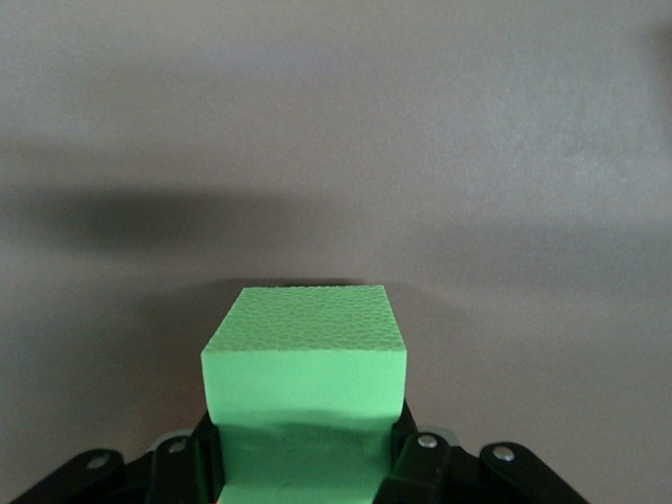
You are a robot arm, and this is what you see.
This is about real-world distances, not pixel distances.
- Quick check: how far is the spot at pixel x=273, y=194 from the spot at pixel x=586, y=172?
- 14.4 centimetres
- Is the spot at pixel x=246, y=428 at a shallower depth than the spot at pixel x=273, y=194?
- yes
- Estimate the camera's range to the spot at pixel x=281, y=253.
- 19.7 centimetres
- Estimate the distance from the camera to the spot at pixel x=75, y=113.
- 18.9 centimetres
- Depth to the spot at pixel x=503, y=192, please.
- 18.7 centimetres
- Where along the depth axis is the spot at pixel x=586, y=172, counting from the camera?
- 18.3 centimetres
- Estimate how far the spot at pixel x=503, y=192 lies from the spot at pixel x=281, y=253 in the physical scene.
- 10.8 centimetres
- Compute the depth of the spot at pixel x=50, y=171 in camera coordinates.
- 19.5 centimetres
